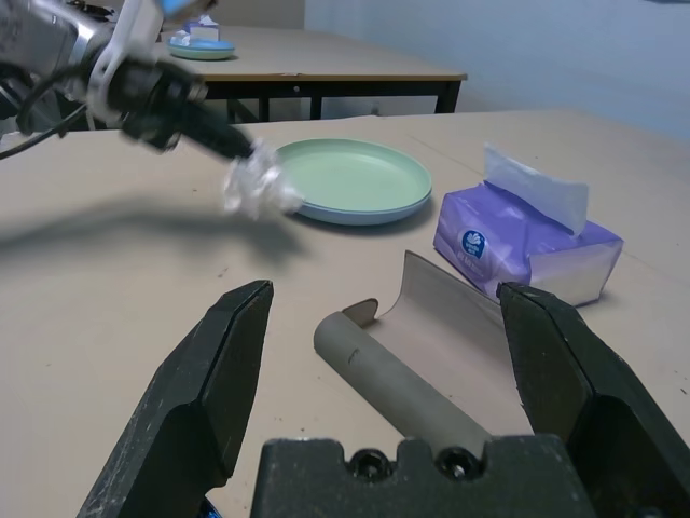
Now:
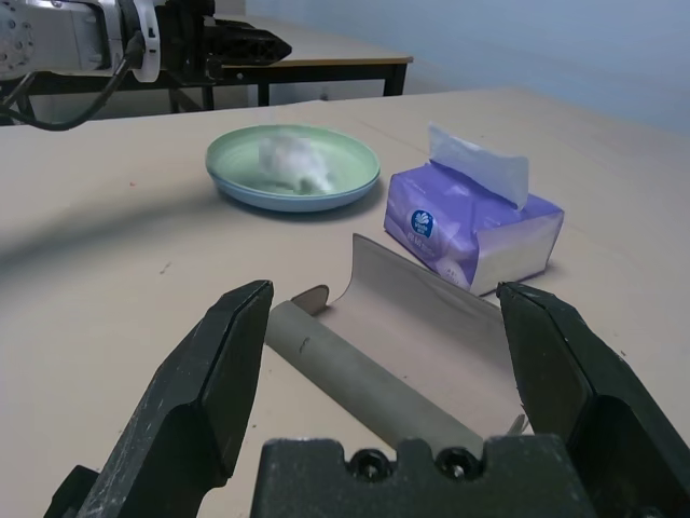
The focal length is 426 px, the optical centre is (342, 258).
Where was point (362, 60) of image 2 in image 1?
[416, 77]
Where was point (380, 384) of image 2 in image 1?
[426, 401]
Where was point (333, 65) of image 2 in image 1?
[387, 81]
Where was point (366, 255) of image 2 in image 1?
[416, 271]
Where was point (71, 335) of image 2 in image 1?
[136, 328]
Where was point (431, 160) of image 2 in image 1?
[485, 181]
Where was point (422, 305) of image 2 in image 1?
[470, 326]
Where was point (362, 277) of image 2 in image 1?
[411, 293]
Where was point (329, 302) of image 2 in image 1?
[377, 316]
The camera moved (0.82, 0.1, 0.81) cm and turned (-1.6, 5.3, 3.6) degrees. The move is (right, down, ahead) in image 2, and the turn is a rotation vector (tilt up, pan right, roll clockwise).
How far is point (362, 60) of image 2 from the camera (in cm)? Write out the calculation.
Same point in image 1: (416, 77)
Lens distortion: small
Corrected for the turn = (416, 77) rotated by (1.6, -5.3, -3.6) degrees = (365, 62)
Parallax in x = 365 − 362 = 3 px, too small to triangulate
Depth ≈ 136.9 cm
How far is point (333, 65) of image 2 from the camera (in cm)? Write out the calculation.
Same point in image 1: (387, 81)
Lens distortion: small
Corrected for the turn = (387, 81) rotated by (1.6, -5.3, -3.6) degrees = (336, 66)
Parallax in x = 336 − 333 = 3 px, too small to triangulate
Depth ≈ 132.5 cm
